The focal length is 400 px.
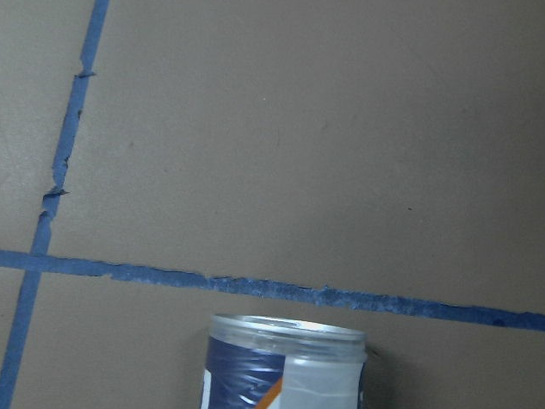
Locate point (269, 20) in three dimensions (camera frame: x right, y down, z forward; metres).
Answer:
(-0.002, -0.128, 0.278)

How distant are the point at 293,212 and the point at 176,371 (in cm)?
11.3

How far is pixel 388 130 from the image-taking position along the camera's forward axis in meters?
0.258

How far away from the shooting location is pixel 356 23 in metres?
0.278

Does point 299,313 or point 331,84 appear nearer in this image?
point 299,313

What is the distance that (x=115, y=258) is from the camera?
238 millimetres

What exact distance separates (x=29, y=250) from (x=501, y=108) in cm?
31.0

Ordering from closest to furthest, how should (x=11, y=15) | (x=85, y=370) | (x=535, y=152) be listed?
1. (x=85, y=370)
2. (x=535, y=152)
3. (x=11, y=15)

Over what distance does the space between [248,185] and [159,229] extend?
6.0 centimetres

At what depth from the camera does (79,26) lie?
0.277 meters

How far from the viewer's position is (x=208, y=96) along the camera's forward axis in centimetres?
26.4

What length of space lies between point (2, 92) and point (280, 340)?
0.808ft

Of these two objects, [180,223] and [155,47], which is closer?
[180,223]

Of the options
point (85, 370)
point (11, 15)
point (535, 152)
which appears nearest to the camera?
point (85, 370)

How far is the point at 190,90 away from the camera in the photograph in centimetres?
26.5

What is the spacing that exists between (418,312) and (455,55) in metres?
0.173

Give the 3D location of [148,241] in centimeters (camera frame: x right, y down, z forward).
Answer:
(-7.5, 2.2, 24.1)

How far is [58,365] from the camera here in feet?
0.734

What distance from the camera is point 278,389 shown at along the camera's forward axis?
6.17 inches

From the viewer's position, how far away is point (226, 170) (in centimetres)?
25.2

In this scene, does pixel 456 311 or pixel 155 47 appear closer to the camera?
pixel 456 311

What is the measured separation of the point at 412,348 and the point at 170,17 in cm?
26.5

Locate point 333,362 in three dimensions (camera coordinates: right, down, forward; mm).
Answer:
(25, 64, 162)
